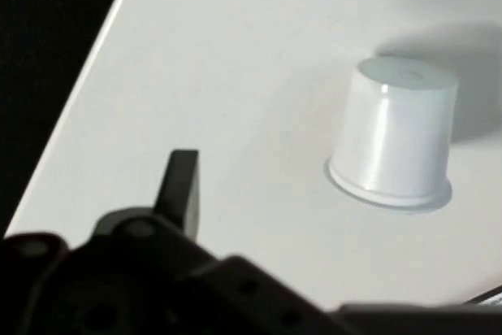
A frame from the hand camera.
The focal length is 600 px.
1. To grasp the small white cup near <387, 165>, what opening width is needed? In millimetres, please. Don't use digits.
thirty-nine millimetres
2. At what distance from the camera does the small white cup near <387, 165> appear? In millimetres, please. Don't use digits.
two hundred thirteen millimetres
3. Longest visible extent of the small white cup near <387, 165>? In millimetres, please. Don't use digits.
fifty-eight millimetres
